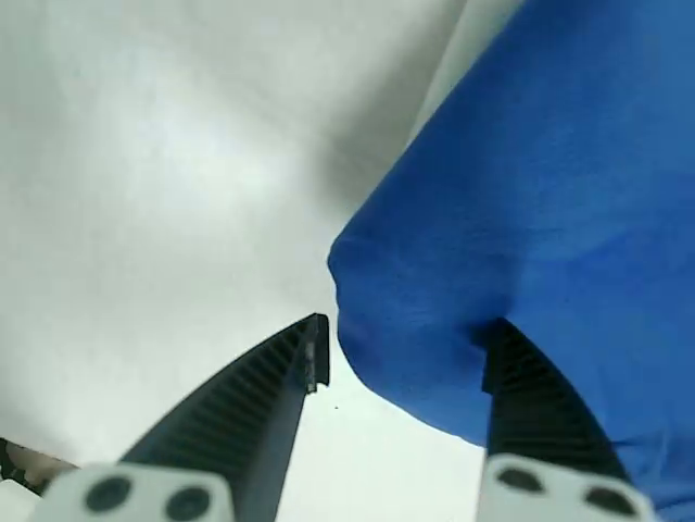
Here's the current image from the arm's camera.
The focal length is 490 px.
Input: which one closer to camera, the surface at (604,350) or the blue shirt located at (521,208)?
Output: The blue shirt located at (521,208) is nearer the lens.
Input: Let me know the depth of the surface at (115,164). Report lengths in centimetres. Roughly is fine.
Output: 16 centimetres from the camera.
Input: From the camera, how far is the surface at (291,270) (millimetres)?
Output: The camera is 175 millimetres from the surface at (291,270).
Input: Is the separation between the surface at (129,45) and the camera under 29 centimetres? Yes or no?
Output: yes
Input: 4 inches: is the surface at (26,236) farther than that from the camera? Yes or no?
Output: yes
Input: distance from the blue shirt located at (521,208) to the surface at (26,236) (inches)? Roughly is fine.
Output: Roughly 7 inches.
